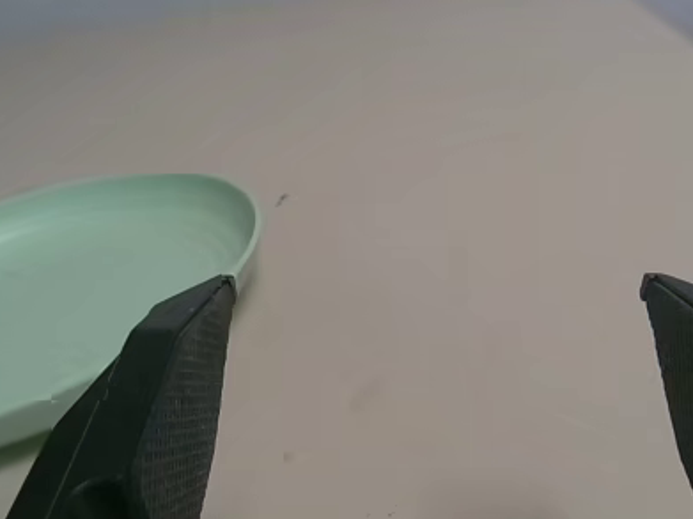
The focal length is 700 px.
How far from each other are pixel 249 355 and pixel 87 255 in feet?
0.407

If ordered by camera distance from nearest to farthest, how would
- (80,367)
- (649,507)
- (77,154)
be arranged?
(649,507)
(80,367)
(77,154)

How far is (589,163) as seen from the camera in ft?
1.064

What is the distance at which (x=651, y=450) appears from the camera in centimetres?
18.5

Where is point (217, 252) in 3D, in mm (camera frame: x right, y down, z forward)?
(-55, -3, 305)

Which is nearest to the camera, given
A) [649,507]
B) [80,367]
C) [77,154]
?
[649,507]

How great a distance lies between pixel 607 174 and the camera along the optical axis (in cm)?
31.2

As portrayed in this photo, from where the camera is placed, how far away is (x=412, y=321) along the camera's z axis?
0.246 metres

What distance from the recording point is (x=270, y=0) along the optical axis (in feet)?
2.553

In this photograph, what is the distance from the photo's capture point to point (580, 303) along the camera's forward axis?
241 mm

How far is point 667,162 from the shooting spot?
313mm

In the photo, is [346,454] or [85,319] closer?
[346,454]

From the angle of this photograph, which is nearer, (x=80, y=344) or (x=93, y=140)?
(x=80, y=344)

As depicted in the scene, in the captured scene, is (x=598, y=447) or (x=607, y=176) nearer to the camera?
(x=598, y=447)

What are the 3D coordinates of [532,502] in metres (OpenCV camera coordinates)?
(0.048, 0.063, 0.178)

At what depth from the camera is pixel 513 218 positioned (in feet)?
0.958

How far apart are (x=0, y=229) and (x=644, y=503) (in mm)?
323

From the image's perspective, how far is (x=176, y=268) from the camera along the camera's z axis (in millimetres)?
301

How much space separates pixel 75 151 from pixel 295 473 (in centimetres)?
33.1

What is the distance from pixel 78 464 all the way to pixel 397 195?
258 mm

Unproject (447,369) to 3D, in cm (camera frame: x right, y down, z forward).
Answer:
(3.3, 3.5, 22.3)

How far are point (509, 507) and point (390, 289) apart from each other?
0.342 feet

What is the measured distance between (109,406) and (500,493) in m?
0.123
